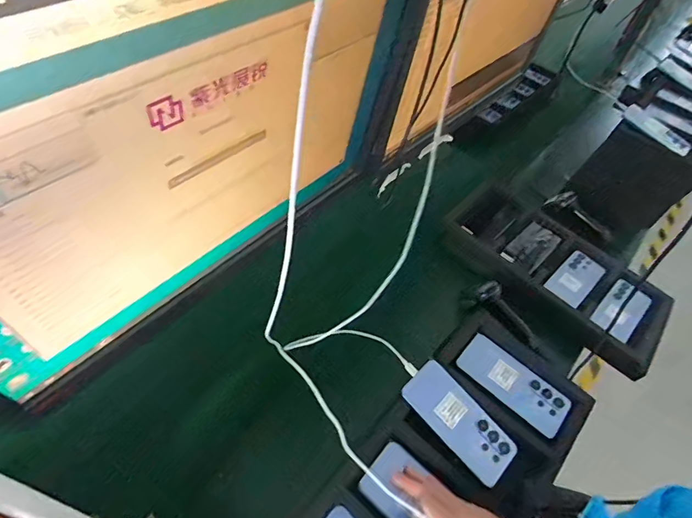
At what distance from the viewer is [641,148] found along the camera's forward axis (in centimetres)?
95.3

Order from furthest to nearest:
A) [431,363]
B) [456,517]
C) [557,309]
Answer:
1. [557,309]
2. [431,363]
3. [456,517]

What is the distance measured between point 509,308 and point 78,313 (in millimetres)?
759

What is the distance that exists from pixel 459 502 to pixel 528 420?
0.185 m

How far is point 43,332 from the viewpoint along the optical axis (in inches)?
9.92

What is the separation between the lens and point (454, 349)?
69.0 cm

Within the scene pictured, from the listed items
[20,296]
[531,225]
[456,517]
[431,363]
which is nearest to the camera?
[20,296]

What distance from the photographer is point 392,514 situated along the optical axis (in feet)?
1.743

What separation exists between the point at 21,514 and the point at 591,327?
0.869m

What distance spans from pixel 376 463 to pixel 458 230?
0.543 metres

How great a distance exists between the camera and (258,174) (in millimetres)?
346

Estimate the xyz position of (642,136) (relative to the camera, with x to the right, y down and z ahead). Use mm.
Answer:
(635, -261, 917)

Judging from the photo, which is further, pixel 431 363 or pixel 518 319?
pixel 518 319

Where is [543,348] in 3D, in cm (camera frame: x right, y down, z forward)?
(38.0, 17.1, 82.3)

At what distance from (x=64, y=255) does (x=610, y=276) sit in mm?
969

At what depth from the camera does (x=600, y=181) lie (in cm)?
107.9

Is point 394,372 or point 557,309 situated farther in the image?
point 557,309

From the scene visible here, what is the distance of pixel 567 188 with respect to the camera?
1093mm

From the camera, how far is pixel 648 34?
65.22 inches

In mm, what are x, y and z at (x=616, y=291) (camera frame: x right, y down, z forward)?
(549, 65, 870)

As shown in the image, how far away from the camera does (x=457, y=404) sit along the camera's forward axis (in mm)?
612
